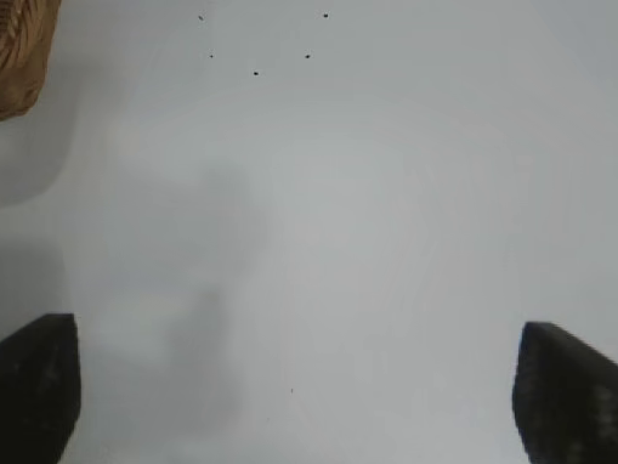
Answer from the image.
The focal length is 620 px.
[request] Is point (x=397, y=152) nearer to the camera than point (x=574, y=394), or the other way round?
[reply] Should be point (x=574, y=394).
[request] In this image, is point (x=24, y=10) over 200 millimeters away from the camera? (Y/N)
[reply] Y
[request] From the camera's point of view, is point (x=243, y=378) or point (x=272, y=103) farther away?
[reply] I think point (x=272, y=103).
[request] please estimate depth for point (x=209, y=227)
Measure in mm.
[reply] Around 355 millimeters.
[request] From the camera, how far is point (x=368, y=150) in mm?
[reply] The camera is 373 millimeters from point (x=368, y=150).
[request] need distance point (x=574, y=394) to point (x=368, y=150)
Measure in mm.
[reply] Around 280 millimeters, point to point.
